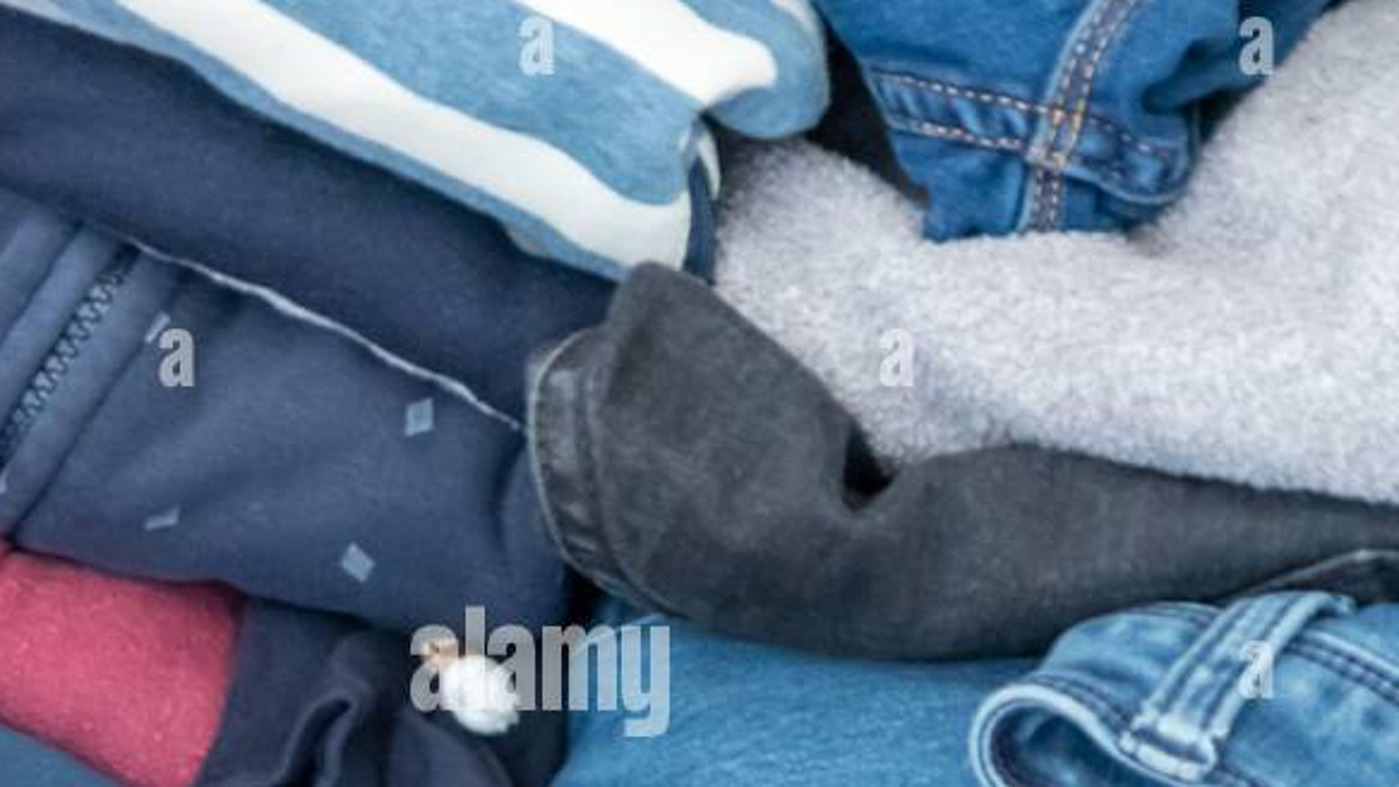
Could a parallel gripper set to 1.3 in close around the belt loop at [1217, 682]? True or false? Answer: True
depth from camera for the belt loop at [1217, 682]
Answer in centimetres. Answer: 71.0 cm
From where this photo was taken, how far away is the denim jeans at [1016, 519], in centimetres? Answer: 73.1 cm
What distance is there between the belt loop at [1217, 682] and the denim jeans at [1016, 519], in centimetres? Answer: 4.6 cm
